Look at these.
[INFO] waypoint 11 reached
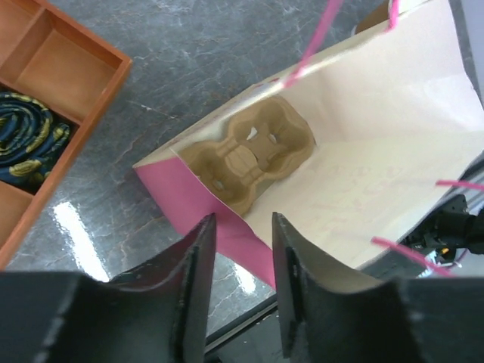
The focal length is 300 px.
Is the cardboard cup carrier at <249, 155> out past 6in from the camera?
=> yes
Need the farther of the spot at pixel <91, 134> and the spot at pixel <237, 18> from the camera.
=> the spot at pixel <237, 18>
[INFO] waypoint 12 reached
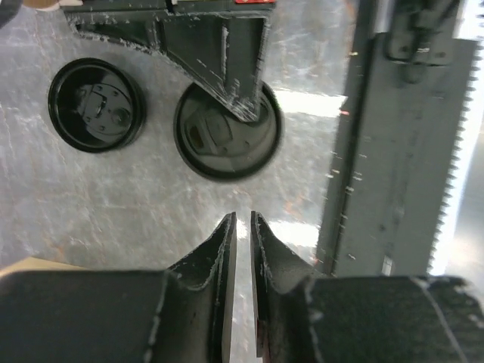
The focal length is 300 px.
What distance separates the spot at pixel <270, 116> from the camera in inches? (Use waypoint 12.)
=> about 9.0in
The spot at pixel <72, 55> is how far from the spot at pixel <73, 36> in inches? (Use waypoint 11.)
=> about 0.9in
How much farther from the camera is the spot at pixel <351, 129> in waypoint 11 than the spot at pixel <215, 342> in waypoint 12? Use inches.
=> 9.9in
